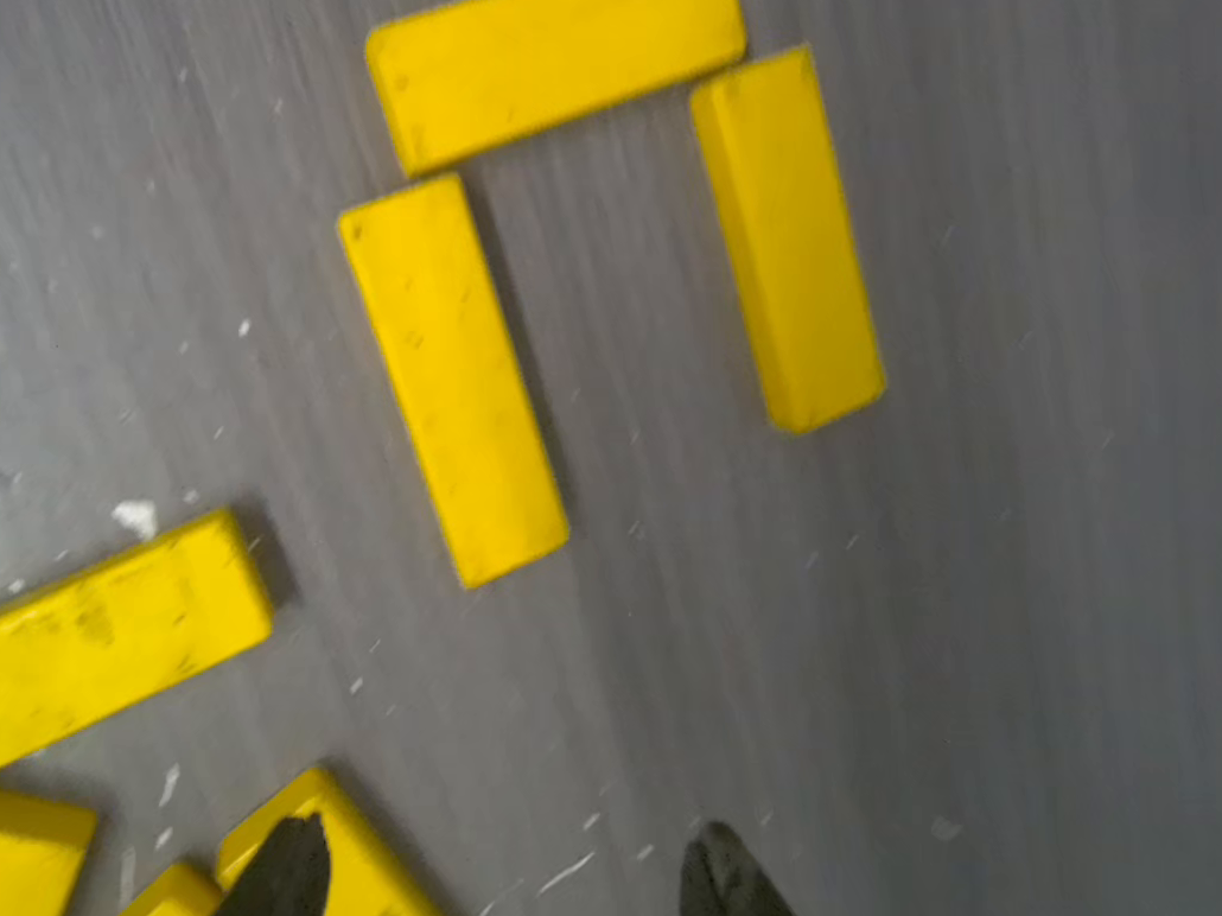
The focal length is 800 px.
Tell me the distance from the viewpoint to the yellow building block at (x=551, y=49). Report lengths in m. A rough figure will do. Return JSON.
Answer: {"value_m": 0.18}
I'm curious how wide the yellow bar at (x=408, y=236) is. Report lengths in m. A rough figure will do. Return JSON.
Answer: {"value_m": 0.03}
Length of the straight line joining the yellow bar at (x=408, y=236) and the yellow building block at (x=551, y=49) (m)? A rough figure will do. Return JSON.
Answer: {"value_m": 0.05}
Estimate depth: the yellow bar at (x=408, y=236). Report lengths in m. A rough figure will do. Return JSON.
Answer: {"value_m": 0.18}
